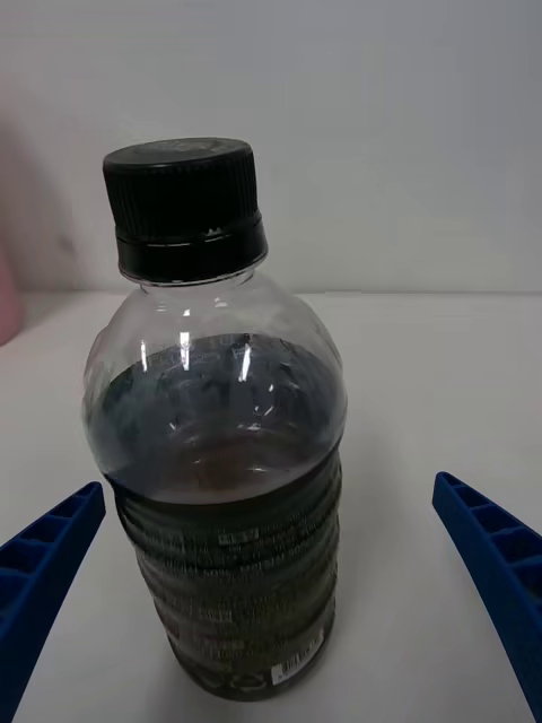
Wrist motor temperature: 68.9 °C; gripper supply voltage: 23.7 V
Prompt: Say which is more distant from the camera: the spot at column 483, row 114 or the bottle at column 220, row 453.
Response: The spot at column 483, row 114

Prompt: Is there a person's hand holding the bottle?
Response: No, no hand is visible

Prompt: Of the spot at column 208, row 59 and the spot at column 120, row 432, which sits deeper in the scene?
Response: The spot at column 208, row 59

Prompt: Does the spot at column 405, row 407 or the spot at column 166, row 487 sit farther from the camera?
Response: The spot at column 405, row 407

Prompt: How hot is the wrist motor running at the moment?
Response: The wrist motor is at 68.9 °C.

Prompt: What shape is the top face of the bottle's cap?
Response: Round, like a disc

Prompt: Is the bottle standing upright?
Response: Yes, it's upright

